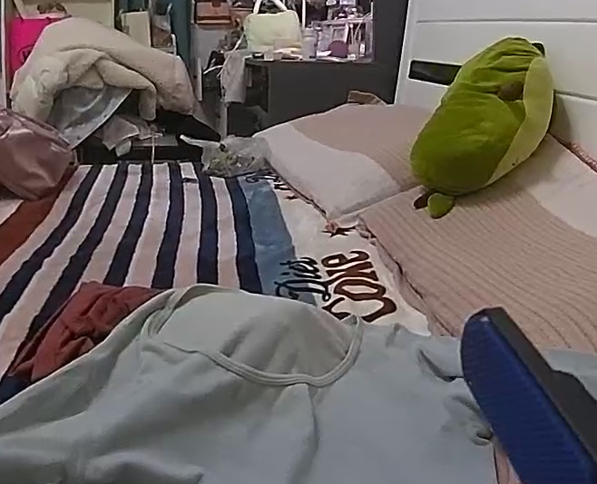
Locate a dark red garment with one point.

(87, 318)

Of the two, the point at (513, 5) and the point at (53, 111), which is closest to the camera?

Pretty sure it's the point at (513, 5).

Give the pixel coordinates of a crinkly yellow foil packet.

This photo doesn't show any crinkly yellow foil packet.

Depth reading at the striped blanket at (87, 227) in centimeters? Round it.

About 100 cm from the camera.

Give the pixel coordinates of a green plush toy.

(486, 119)

